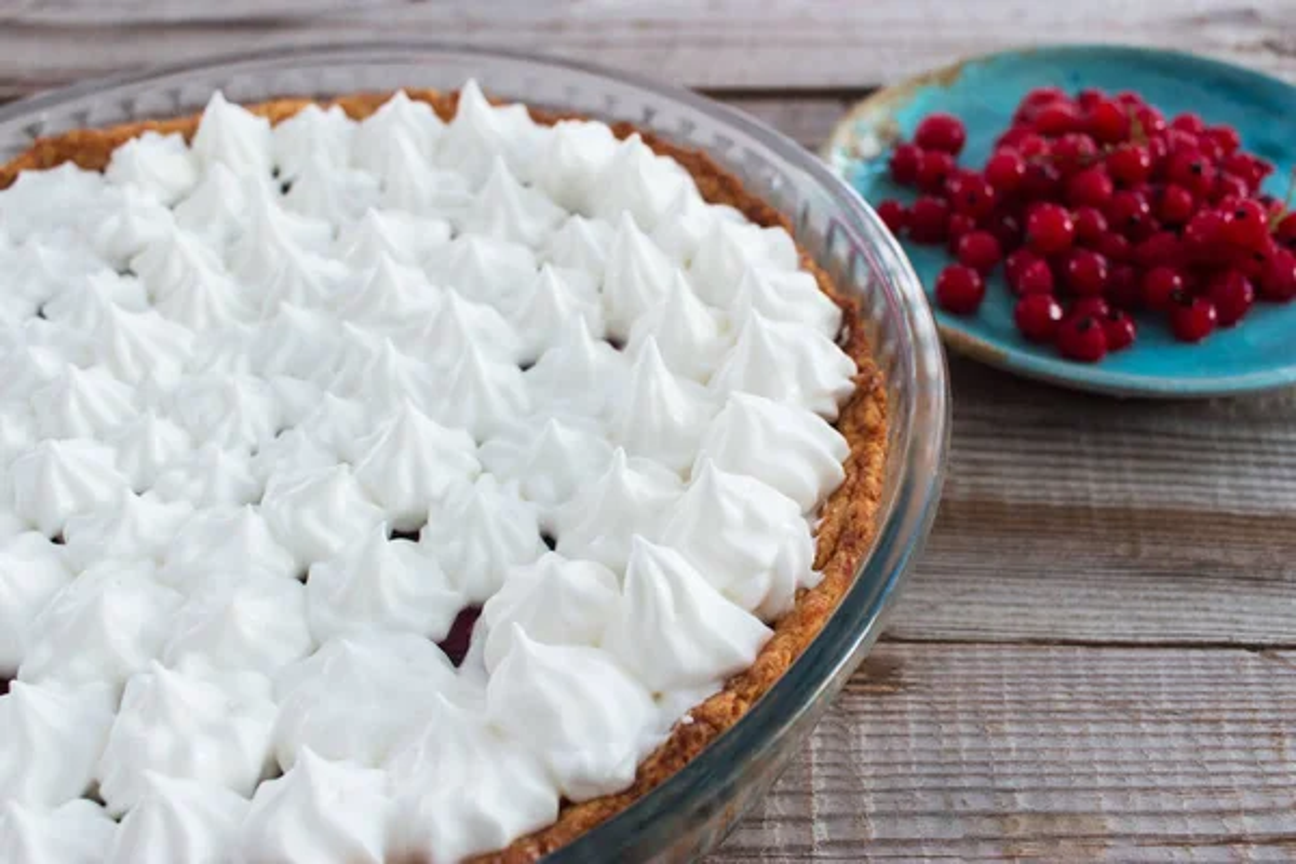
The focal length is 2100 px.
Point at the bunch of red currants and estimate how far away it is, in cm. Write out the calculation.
Pixel: (1098, 221)
Edge pixels: (882, 204), (1292, 247)
Size in the image = √((1292 - 882)² + (247 - 204)²) = 412 px
Actual size ≈ 11.2 cm
Distance = focal length × actual size / size in the image = 2100 × 11.2 / 412 = 57.1 cm
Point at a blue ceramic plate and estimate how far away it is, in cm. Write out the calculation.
Pixel: (992, 115)
Edge pixels: (901, 85), (1294, 335)
Size in the image = √((1294 - 901)² + (335 - 85)²) = 466 px
Actual size ≈ 13.9 cm
Distance = focal length × actual size / size in the image = 2100 × 13.9 / 466 = 62.6 cm
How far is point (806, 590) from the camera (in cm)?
44.8
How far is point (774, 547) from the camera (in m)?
0.445
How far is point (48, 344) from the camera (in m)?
0.503
